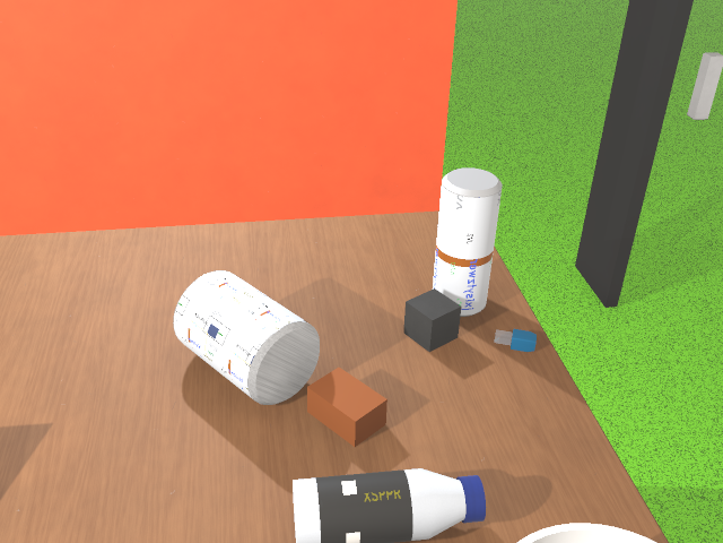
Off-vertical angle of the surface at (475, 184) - 89 deg
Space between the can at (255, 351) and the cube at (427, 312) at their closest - 9.9 cm
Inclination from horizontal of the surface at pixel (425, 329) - 90 deg
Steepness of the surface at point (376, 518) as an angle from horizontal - 56 deg
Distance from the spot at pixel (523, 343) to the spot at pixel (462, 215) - 12.7 cm
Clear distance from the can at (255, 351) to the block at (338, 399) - 1.9 cm
